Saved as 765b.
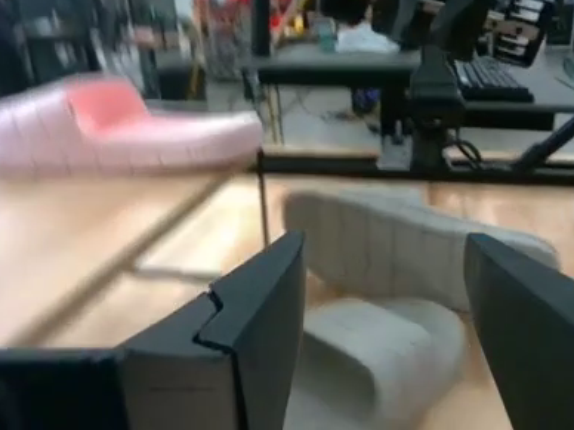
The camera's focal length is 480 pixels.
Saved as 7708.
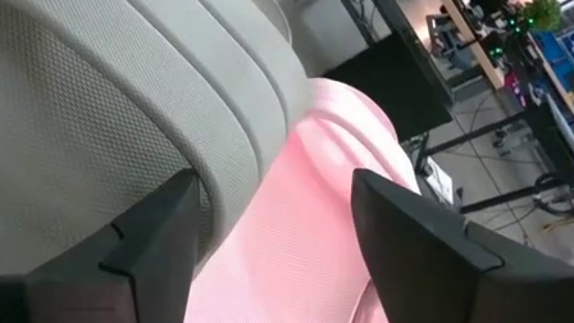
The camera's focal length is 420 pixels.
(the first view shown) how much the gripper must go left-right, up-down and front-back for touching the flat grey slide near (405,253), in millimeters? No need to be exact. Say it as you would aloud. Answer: right by forty-six millimetres; down by one hundred sixty-seven millimetres; forward by two hundred ninety-one millimetres
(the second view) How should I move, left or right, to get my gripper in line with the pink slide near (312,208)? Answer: right
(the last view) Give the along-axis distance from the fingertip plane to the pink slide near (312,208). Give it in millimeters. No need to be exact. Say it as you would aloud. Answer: eighty-two millimetres
